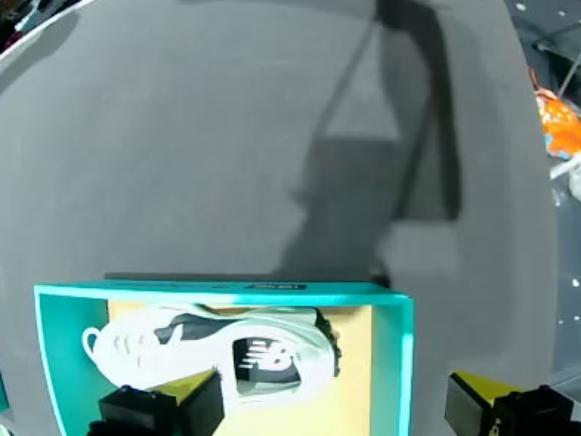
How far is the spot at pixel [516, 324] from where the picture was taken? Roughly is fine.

about 13 inches

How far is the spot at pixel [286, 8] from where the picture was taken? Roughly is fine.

about 17 inches

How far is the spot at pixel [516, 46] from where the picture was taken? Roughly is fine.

about 15 inches

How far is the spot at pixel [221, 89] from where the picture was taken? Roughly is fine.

about 16 inches

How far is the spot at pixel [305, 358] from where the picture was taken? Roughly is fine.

about 10 inches

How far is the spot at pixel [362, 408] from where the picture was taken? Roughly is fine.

about 13 inches

